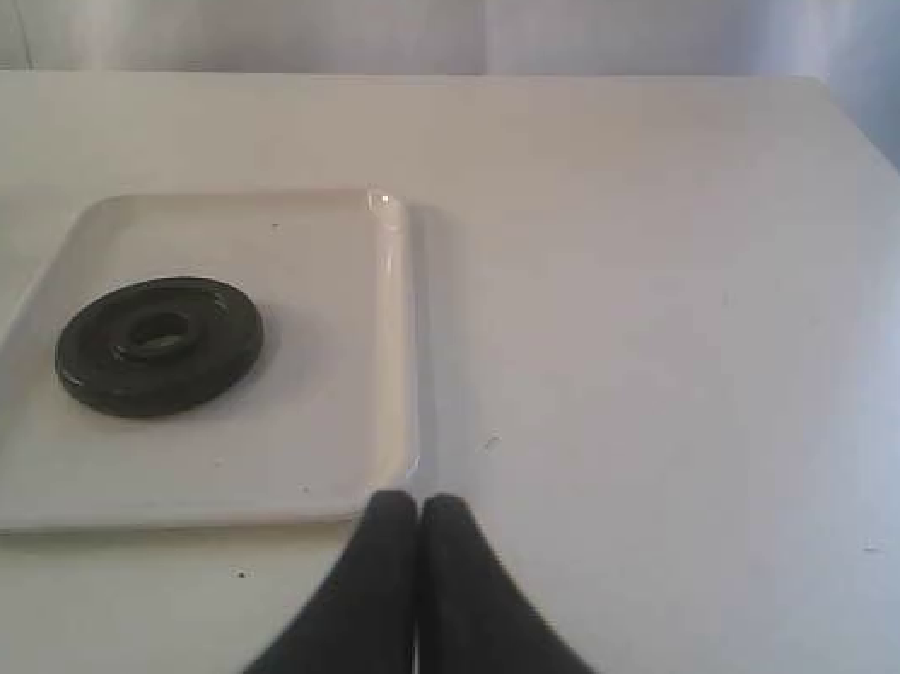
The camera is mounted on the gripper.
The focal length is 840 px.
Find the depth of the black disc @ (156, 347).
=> about 0.392 m
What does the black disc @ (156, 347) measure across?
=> about 0.093 m
